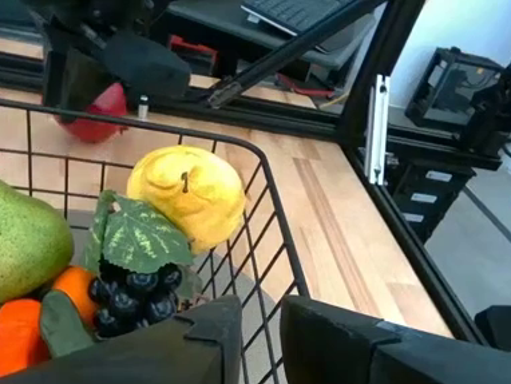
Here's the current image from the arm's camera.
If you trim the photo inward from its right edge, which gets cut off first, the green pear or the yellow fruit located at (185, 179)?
the yellow fruit
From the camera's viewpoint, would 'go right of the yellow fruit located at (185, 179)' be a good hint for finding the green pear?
no
